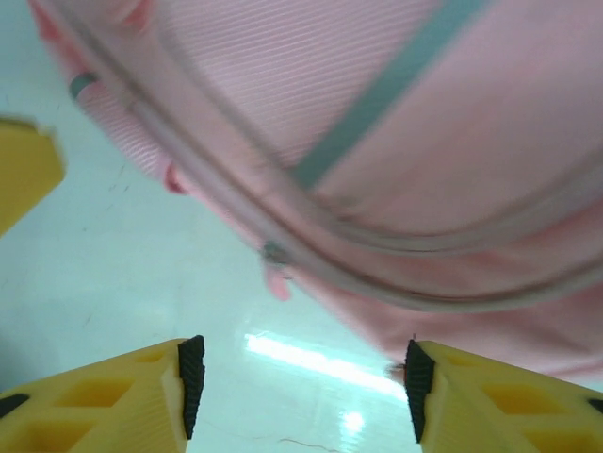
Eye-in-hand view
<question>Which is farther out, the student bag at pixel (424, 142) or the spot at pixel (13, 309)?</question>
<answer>spot at pixel (13, 309)</answer>
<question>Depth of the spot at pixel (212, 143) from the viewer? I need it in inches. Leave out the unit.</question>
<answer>6.1</answer>
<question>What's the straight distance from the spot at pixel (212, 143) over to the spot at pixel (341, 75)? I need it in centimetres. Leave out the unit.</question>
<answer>6.1</answer>
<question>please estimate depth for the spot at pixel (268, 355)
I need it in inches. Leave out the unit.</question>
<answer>9.9</answer>
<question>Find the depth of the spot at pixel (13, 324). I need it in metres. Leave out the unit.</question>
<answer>0.336</answer>
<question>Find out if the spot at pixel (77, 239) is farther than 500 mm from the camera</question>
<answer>no</answer>
